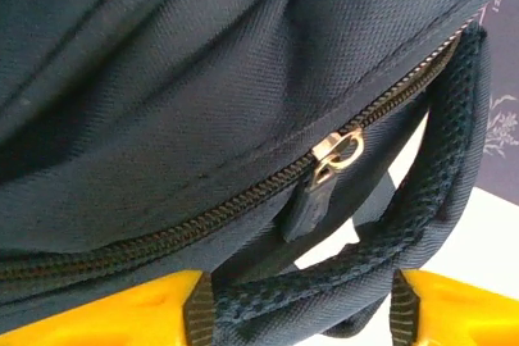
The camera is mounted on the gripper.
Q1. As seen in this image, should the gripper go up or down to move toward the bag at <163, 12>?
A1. Up.

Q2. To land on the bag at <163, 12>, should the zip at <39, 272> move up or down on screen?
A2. Up.

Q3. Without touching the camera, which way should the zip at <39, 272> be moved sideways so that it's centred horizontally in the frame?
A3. Right.

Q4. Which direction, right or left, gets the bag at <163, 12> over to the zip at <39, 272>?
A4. Left.

